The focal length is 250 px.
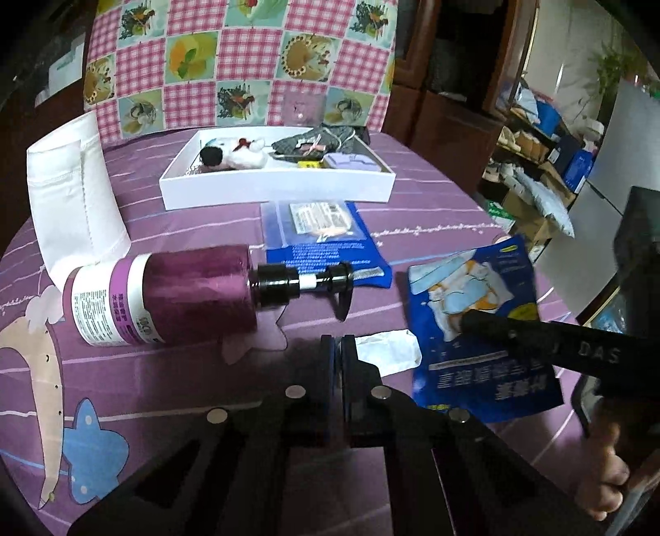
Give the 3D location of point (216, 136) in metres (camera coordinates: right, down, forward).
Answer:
(-0.198, -0.233, 0.341)

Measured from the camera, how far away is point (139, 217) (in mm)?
217

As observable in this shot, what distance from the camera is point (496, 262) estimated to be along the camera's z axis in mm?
151

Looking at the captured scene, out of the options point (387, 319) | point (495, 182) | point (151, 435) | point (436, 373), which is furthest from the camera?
point (495, 182)

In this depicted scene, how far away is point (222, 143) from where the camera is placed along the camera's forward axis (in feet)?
0.767

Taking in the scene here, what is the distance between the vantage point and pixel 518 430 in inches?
4.92

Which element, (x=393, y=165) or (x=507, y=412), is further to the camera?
(x=393, y=165)

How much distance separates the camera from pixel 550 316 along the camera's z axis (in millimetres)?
213

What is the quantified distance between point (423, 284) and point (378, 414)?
0.130 meters

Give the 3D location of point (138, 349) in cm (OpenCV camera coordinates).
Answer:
(-13.1, 4.8, 12.6)

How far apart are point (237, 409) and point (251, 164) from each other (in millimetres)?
235

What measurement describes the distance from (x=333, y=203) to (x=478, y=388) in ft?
0.697

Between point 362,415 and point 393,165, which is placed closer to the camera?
point 362,415

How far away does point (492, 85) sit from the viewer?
359 millimetres

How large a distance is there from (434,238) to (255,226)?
191 millimetres

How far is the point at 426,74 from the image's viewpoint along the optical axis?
1.564 ft

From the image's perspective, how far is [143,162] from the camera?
316 mm
